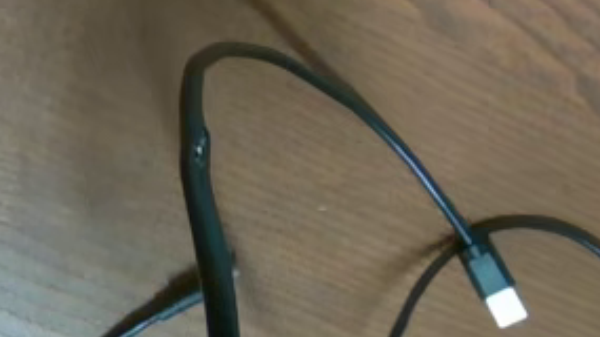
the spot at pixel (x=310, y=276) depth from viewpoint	27.0 cm
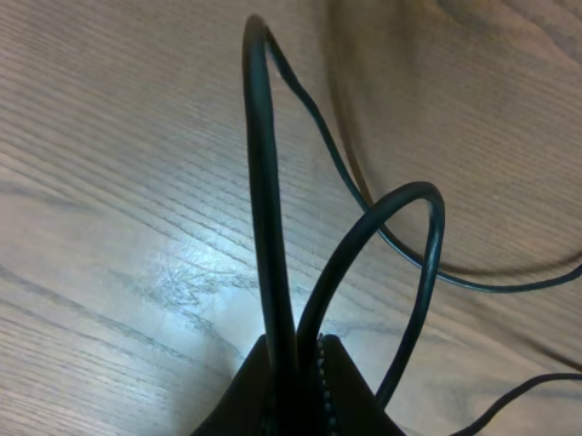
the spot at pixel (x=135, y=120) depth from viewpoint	23.6 cm
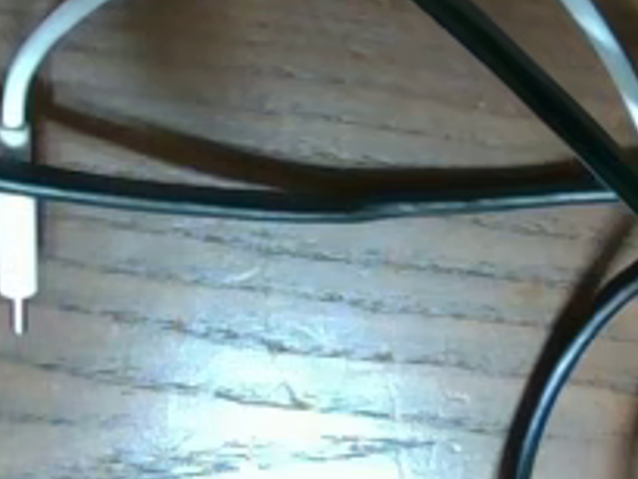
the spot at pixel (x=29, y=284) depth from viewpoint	15.7 cm
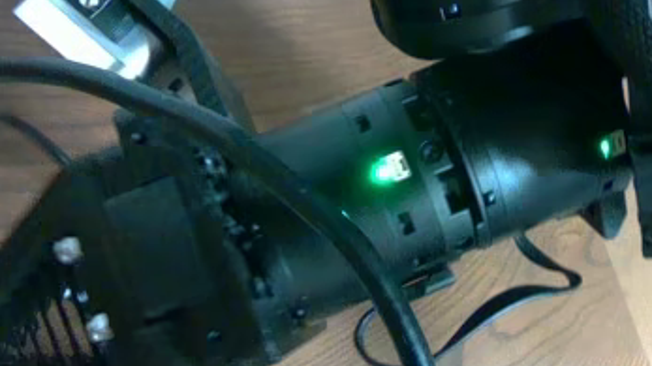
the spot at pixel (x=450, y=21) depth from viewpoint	13.5 cm
